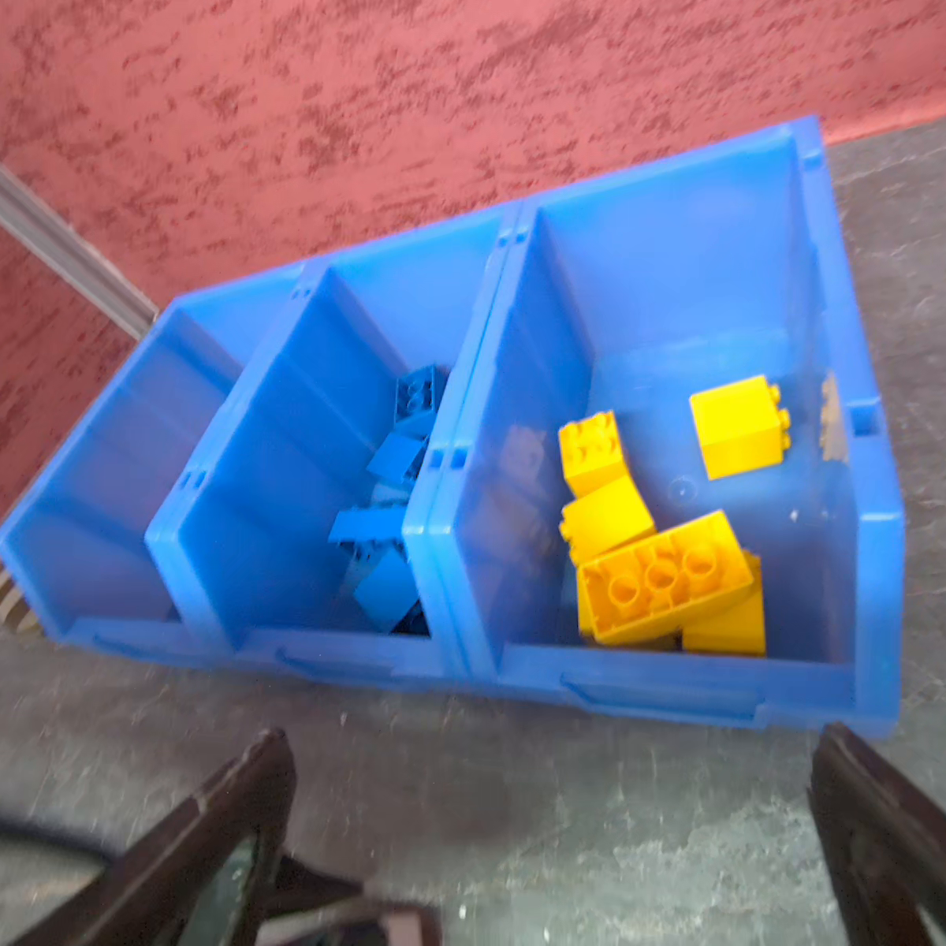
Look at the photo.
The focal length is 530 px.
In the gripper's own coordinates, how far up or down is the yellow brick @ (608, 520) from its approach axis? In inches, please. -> It's 2.0 inches down in the gripper's frame.
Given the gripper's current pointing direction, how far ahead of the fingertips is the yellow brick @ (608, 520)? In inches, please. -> About 6.3 inches, forward only.
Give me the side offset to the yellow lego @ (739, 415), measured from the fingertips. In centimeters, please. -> Roughly 9.6 centimeters to the right.
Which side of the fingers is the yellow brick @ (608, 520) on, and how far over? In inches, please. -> Something like 1.2 inches to the right.
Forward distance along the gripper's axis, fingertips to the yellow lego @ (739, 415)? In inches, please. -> Close to 7.4 inches.
